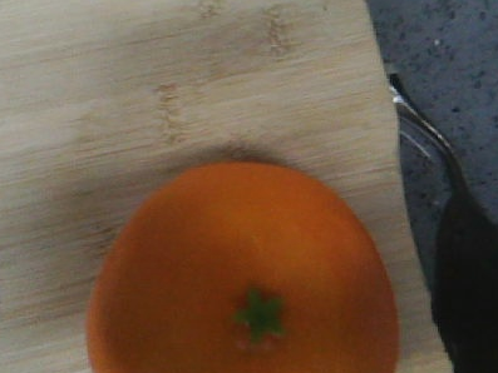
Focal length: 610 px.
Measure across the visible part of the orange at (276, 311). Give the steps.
True span: about 7.6 cm
Edges: (88, 311), (395, 311)
Span in the image = 395 - 88 = 307 px
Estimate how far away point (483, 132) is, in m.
0.214
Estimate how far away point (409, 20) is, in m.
0.220
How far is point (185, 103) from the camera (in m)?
0.196
